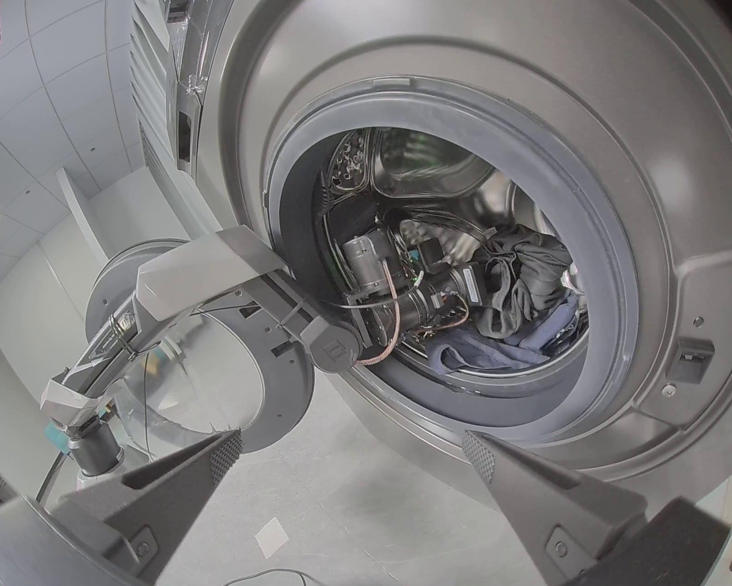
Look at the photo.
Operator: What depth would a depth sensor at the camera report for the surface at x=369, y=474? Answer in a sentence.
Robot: The range from the camera to the surface at x=369, y=474 is 50.5 cm.
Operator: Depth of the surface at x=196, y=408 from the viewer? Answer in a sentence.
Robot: Relative to the camera, the surface at x=196, y=408 sits at a depth of 36.0 cm.
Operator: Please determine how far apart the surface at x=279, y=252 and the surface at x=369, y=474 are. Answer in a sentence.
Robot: A straight line from the surface at x=279, y=252 to the surface at x=369, y=474 would be 57.4 cm long.
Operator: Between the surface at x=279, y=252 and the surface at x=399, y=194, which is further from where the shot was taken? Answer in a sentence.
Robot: Depth comparison of the surface at x=399, y=194 and the surface at x=279, y=252: the farther is the surface at x=399, y=194.
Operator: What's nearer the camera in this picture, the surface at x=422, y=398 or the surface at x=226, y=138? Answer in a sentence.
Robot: Comparing how far the surface at x=422, y=398 and the surface at x=226, y=138 are from the camera, the nearer is the surface at x=226, y=138.
